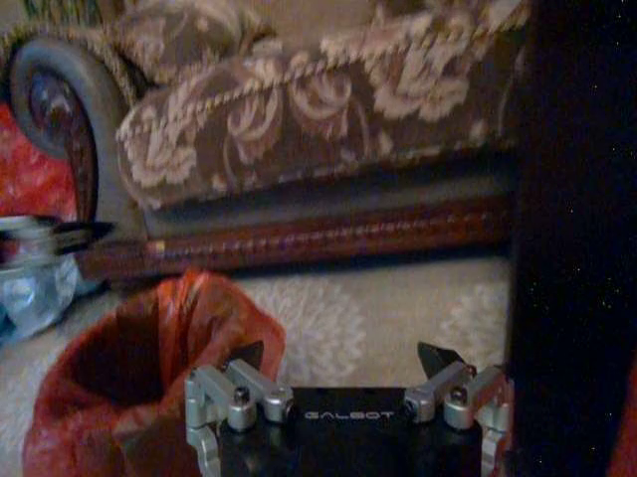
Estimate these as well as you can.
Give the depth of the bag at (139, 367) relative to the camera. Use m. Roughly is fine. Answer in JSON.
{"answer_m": 0.46}
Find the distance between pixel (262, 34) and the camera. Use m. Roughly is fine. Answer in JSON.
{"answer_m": 1.39}
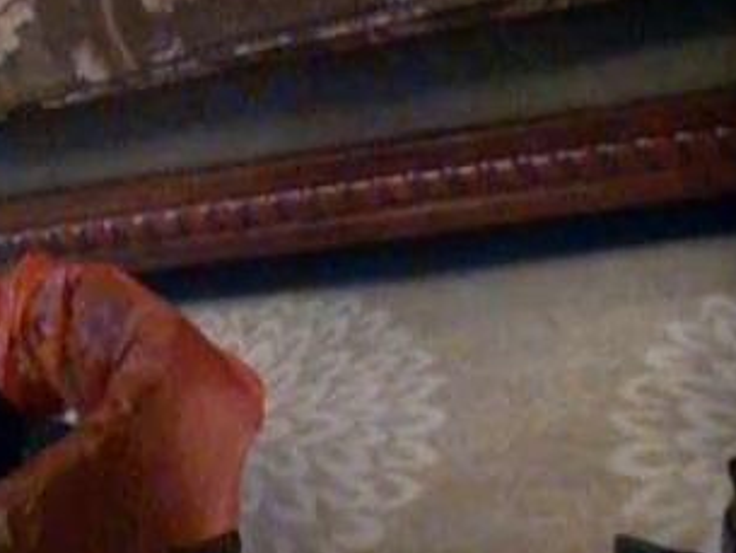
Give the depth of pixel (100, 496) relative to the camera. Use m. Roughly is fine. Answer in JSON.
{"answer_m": 0.36}
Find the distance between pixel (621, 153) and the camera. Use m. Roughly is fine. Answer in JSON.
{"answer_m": 0.83}
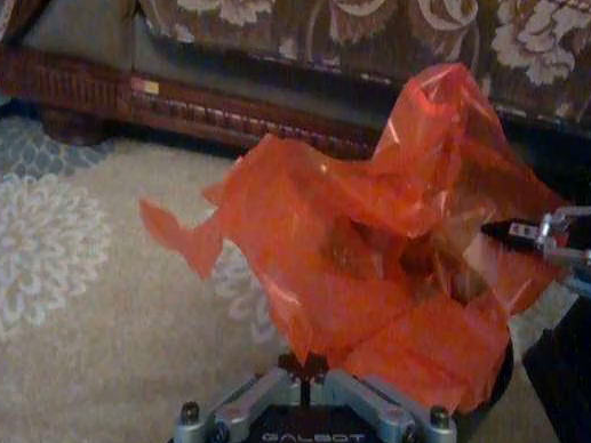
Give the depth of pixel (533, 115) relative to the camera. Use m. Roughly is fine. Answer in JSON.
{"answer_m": 0.79}
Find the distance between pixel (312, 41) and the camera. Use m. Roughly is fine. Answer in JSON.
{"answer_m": 0.70}
